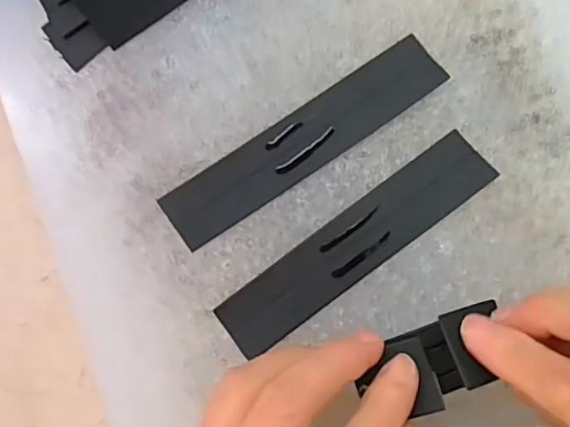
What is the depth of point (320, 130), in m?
0.222
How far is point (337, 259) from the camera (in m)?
0.211
